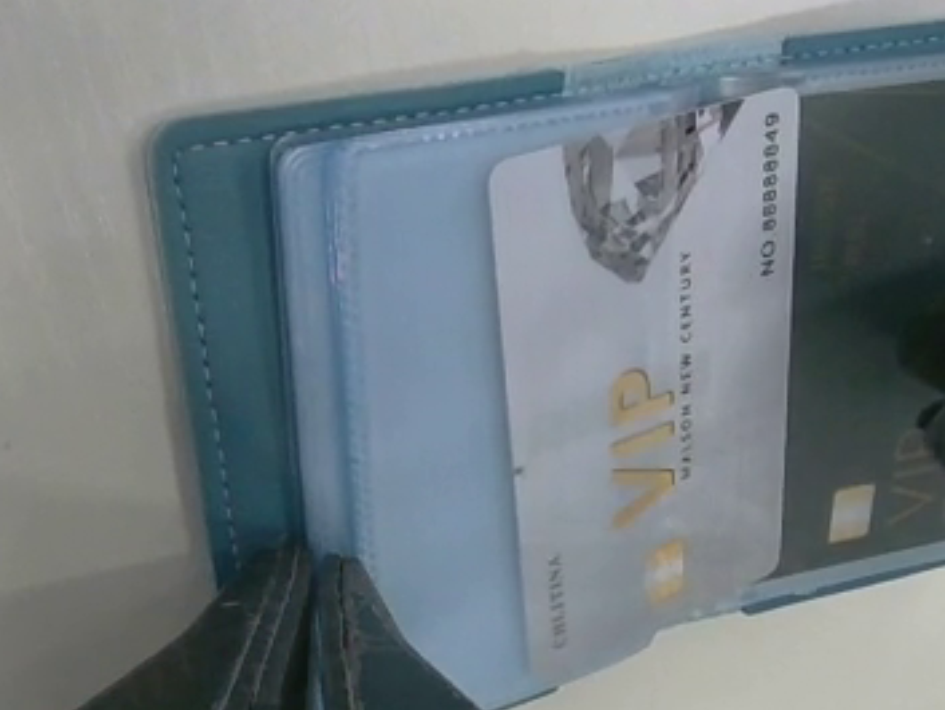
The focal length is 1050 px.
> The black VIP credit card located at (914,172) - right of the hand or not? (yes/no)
yes
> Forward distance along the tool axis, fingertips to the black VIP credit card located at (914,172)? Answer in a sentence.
Along where the gripper points, the separation between its tips and the black VIP credit card located at (914,172) is 2.3 in.
